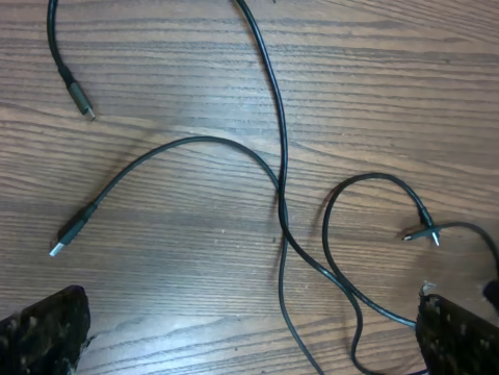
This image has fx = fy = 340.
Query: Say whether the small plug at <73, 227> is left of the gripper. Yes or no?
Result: Yes
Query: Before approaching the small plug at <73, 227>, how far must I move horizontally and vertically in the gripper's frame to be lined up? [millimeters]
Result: 138 to the left and 65 down
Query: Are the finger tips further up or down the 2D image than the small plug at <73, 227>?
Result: Down
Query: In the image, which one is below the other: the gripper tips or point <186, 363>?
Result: Point <186, 363>
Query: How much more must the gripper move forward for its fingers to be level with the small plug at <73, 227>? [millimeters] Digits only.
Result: 142
